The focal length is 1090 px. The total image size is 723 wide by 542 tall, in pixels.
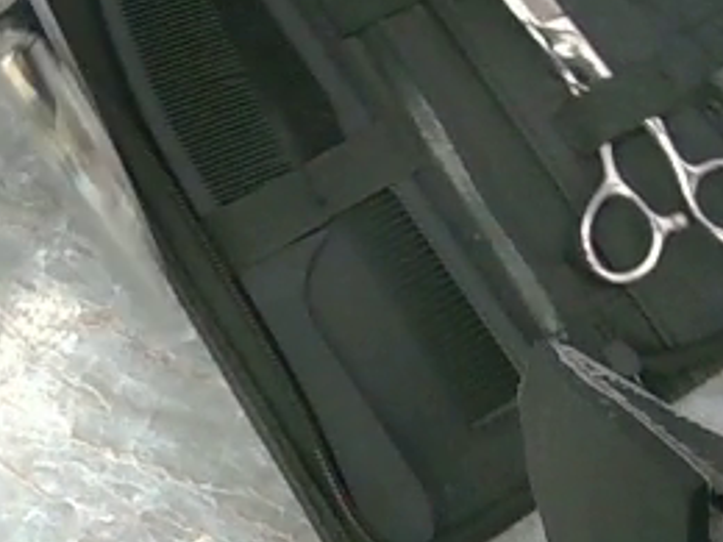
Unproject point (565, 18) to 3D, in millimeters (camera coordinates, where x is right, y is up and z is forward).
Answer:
(64, 81, 350)

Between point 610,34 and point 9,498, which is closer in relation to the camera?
point 9,498

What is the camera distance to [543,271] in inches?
13.38

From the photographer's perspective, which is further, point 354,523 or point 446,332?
point 446,332

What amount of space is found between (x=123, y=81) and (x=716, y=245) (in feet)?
0.614

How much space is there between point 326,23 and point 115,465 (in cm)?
15.4

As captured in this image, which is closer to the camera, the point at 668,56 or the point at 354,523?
the point at 354,523

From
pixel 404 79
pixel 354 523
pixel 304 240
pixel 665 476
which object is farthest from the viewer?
pixel 404 79

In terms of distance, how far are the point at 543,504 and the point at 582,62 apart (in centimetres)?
22.9

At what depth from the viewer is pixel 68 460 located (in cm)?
32.9

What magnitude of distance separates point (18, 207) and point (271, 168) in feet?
0.278

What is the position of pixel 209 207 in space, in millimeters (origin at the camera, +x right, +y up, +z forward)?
(-45, 19, 317)

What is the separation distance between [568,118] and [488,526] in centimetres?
12.9

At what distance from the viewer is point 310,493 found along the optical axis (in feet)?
0.994

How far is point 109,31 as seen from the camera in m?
0.323

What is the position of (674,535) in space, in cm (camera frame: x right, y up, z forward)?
(2.8, -2.4, 10.2)

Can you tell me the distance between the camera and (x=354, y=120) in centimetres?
33.9

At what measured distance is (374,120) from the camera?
340 millimetres

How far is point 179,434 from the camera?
0.333 m

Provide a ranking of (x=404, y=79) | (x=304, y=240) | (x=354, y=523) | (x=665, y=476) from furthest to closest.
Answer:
(x=404, y=79) → (x=304, y=240) → (x=354, y=523) → (x=665, y=476)

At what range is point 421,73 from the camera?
350 millimetres

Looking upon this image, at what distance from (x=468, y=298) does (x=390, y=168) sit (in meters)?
0.046

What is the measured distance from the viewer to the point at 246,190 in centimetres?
32.2
